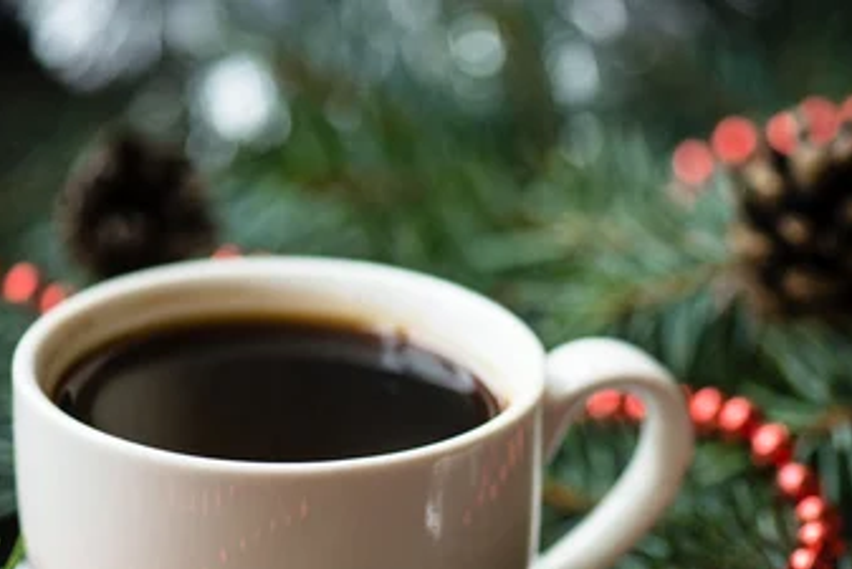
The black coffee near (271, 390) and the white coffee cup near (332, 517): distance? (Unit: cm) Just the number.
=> 5.5
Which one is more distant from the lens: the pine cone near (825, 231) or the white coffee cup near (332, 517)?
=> pine cone
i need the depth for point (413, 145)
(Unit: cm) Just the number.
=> 57.4
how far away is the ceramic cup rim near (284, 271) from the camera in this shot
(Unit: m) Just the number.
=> 0.462
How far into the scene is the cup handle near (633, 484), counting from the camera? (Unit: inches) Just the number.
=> 17.7
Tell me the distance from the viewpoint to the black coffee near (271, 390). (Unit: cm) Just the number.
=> 44.6
